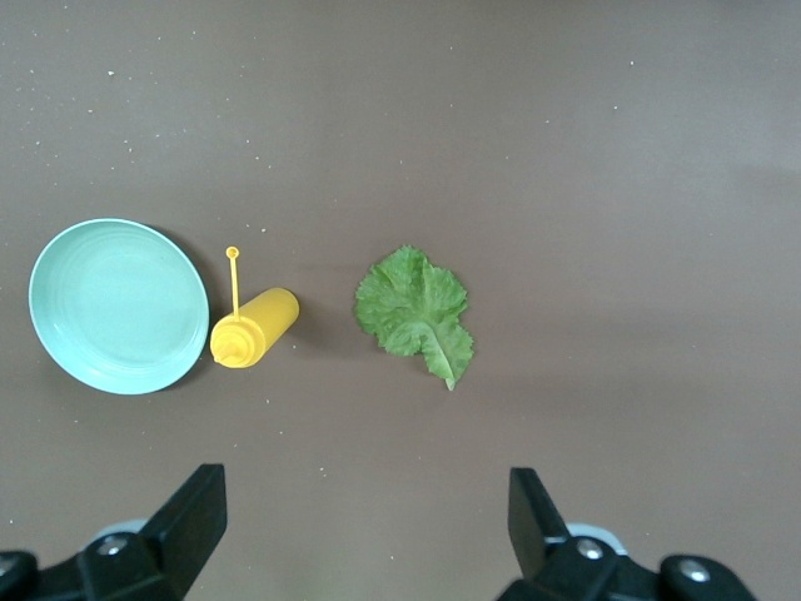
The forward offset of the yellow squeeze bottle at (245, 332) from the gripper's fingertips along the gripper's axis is 248 millimeters.
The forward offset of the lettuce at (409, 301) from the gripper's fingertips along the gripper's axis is 382 millimeters.
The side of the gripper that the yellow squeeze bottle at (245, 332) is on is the left.
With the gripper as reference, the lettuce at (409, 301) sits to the right.
